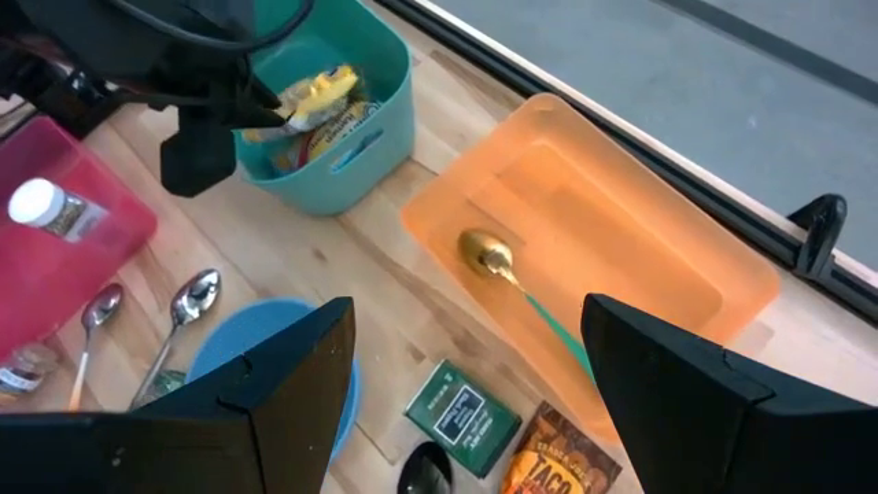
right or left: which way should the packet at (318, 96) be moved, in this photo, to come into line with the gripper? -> right
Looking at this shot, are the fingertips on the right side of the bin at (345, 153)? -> yes
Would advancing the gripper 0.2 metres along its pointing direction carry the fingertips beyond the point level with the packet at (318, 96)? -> no
